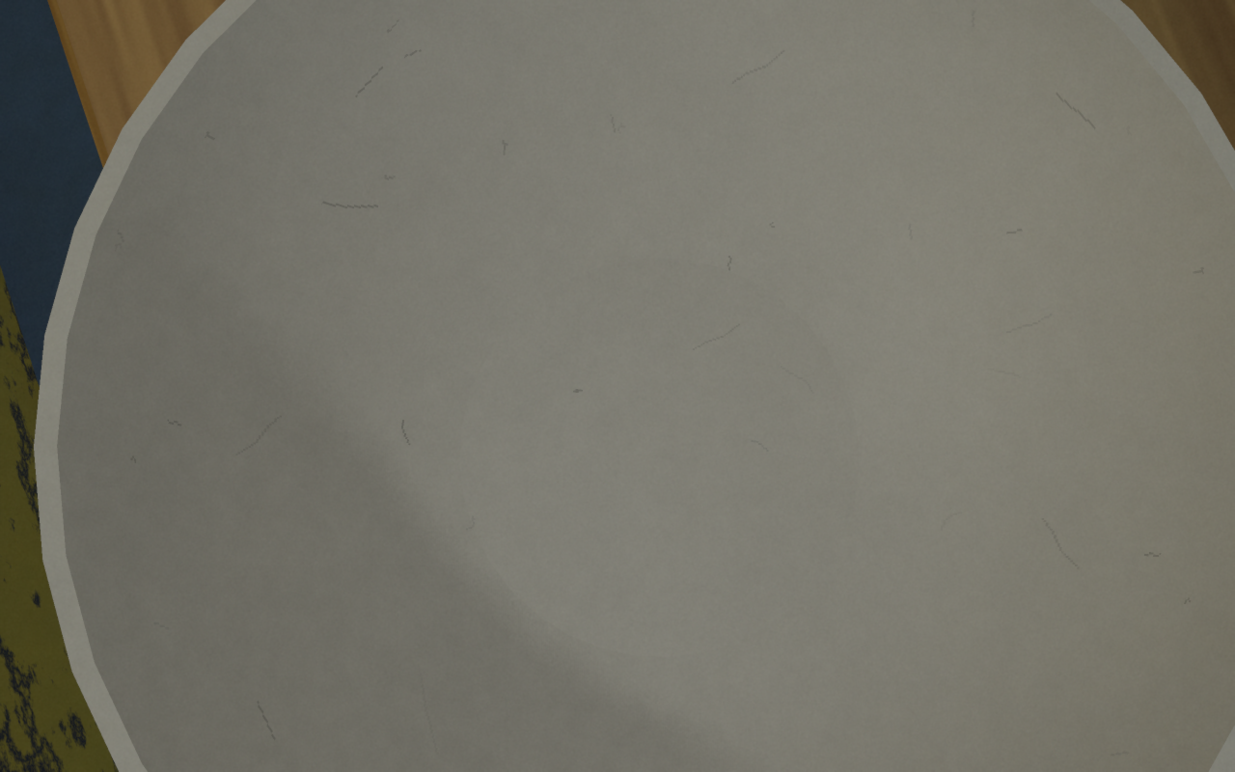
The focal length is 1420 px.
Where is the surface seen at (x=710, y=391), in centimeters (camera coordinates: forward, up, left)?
(24.3, -0.1, -1.6)

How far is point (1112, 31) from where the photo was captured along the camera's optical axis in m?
0.20

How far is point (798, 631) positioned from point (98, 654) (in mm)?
112

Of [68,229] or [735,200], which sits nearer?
[735,200]

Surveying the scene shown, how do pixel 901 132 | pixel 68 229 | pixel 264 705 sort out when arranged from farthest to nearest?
pixel 68 229, pixel 901 132, pixel 264 705

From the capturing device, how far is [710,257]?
246 mm

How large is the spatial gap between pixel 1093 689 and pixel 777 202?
94 millimetres

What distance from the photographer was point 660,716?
0.23 m

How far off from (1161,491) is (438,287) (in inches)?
4.72

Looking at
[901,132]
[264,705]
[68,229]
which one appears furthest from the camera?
[68,229]

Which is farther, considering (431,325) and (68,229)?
(68,229)

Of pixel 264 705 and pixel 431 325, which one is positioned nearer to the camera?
pixel 264 705

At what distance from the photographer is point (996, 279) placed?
0.23 metres

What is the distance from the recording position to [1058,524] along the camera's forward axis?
0.23 meters

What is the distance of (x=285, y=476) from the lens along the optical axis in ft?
0.74

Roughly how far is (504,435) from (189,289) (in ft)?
0.19

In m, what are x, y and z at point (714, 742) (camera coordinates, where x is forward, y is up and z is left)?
(0.232, -0.058, -0.016)

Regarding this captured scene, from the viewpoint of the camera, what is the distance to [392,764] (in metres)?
0.22

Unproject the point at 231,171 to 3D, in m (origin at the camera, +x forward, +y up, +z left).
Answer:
(0.209, 0.032, 0.057)

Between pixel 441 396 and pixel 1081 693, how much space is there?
112 millimetres

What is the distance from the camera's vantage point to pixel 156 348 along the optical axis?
20.6cm

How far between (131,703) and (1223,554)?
150 millimetres

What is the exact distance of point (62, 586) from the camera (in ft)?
0.60
